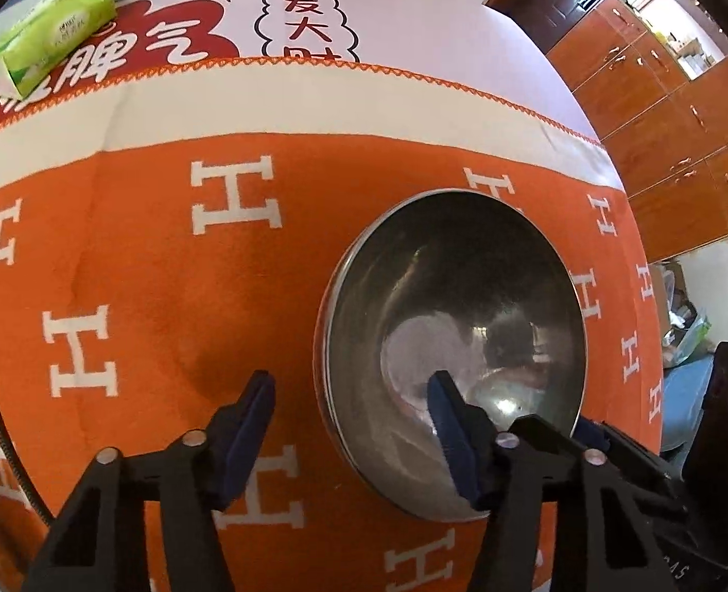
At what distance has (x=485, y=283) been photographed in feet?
0.449

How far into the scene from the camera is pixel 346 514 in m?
0.130

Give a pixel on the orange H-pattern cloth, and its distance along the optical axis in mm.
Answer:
(145, 268), 126 mm

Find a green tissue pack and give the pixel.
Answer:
(50, 33)

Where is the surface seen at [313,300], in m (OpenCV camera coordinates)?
(-0.024, 0.002, 0.149)

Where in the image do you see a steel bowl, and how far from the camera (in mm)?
(454, 340), 143 mm

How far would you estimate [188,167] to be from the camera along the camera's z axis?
0.466 feet

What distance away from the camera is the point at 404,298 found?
5.32 inches

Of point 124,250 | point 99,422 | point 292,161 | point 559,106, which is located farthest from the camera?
point 559,106

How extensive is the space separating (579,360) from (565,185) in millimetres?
207

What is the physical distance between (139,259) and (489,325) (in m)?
0.172

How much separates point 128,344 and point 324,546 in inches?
5.44

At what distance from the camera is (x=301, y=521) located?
0.123 metres

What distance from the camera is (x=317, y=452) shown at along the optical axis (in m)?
0.134

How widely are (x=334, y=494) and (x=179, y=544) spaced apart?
4.25 inches

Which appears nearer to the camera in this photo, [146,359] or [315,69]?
[146,359]

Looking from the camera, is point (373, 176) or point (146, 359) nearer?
point (146, 359)

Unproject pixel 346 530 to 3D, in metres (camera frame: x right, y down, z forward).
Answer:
(-0.007, 0.118, 0.128)

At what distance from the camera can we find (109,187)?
0.125m

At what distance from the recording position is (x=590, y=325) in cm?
21.6
